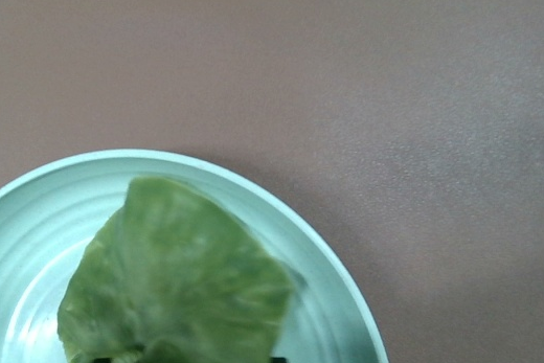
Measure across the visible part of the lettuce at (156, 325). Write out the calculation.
True size: about 8.9 cm
Opposite edges: (58, 325), (281, 325)
Apparent size = 281 - 58 = 223 px
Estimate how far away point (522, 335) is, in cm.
15.4
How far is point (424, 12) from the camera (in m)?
0.163
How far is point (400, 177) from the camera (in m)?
0.163
